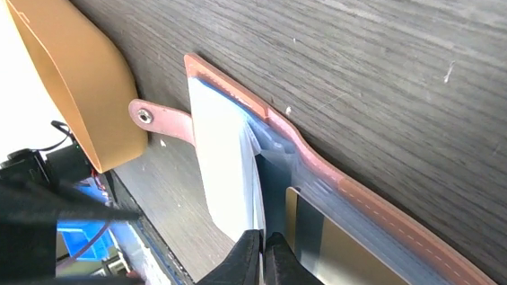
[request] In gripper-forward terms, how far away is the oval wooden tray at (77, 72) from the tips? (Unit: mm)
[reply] 133 millimetres
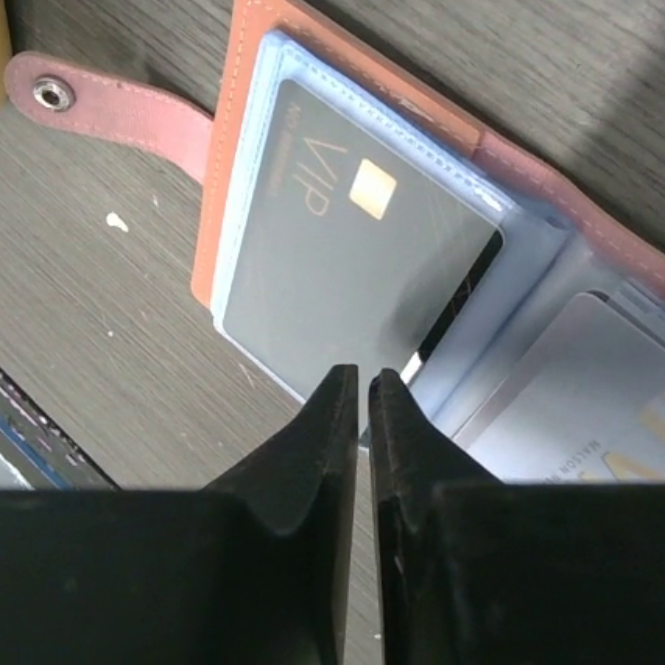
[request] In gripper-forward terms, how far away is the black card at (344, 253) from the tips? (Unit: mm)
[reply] 20 millimetres
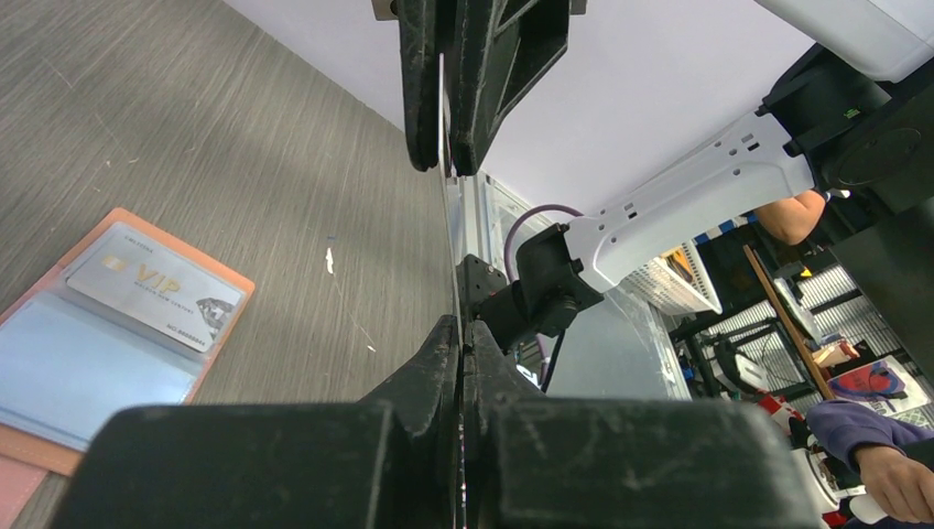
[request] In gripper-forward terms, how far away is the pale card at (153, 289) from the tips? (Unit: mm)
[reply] 102 millimetres
